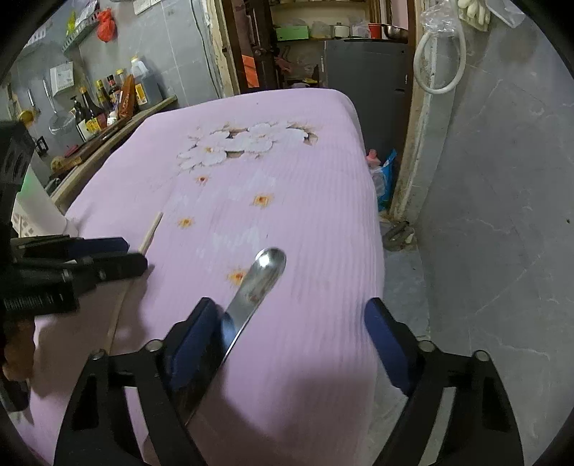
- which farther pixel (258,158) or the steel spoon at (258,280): Pixel (258,158).
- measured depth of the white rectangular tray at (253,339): No white rectangular tray in view.
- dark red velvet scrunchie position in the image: Can't see any dark red velvet scrunchie.
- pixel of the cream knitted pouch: Not in frame.
